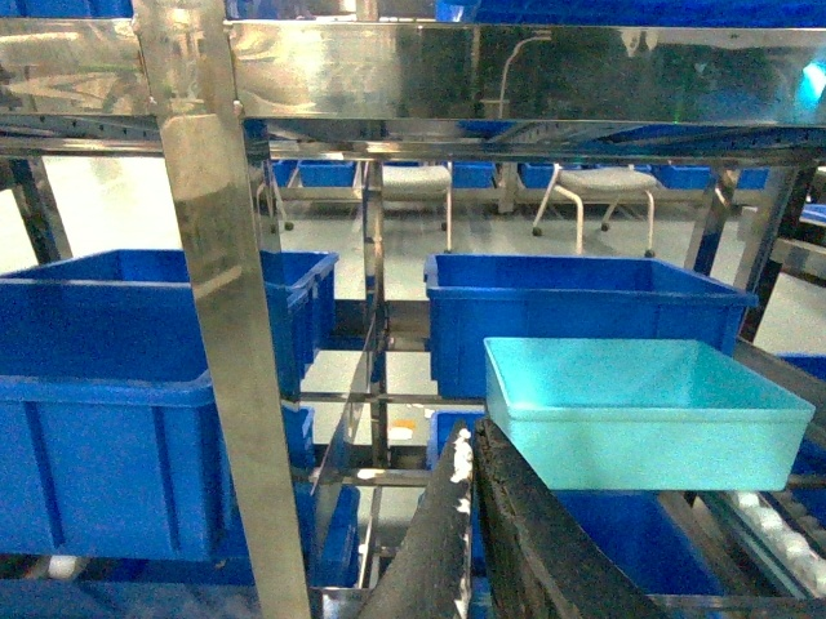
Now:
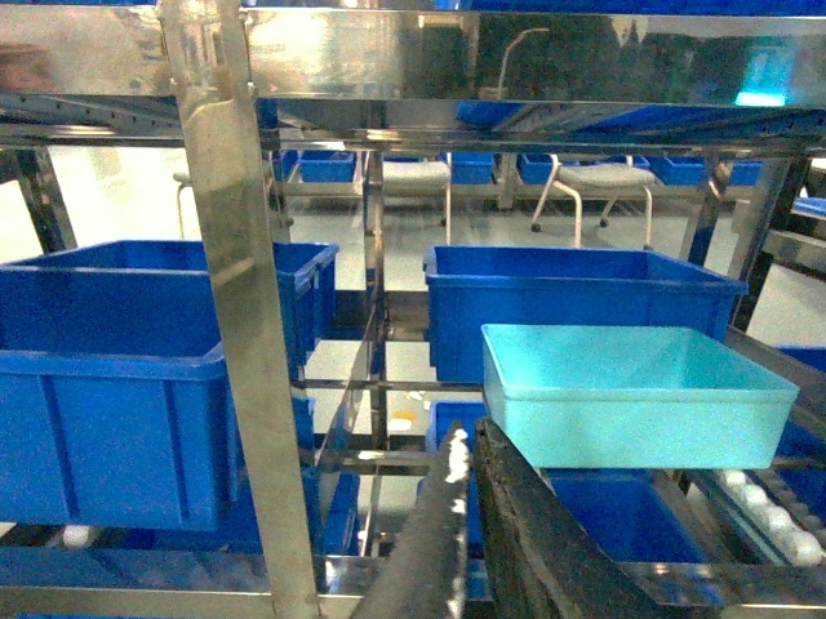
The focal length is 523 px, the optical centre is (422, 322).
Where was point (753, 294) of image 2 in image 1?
[761, 304]
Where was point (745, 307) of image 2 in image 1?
[752, 317]
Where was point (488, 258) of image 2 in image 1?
[489, 268]
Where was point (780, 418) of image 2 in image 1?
[795, 438]
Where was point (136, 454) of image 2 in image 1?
[124, 482]
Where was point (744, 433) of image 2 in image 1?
[757, 454]
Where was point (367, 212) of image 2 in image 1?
[366, 218]
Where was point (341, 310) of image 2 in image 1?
[340, 320]
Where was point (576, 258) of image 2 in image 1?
[579, 267]
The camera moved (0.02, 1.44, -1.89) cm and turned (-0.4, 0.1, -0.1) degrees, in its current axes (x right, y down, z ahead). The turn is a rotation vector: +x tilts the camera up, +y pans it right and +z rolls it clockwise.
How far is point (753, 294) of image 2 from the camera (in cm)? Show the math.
In image 1: (761, 304)
Lens distortion: small
Corrected for the turn = (761, 304) rotated by (0.4, -0.1, 0.1) degrees = (760, 301)
Shift in x = 760 − 753 = 7 px, too small to triangulate
Estimated depth ≈ 101.3 cm
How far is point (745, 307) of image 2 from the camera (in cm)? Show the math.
In image 1: (752, 317)
Lens distortion: small
Corrected for the turn = (752, 317) rotated by (0.4, -0.1, 0.1) degrees = (751, 314)
Shift in y = 314 − 307 = 7 px, too small to triangulate
Estimated depth ≈ 103.0 cm
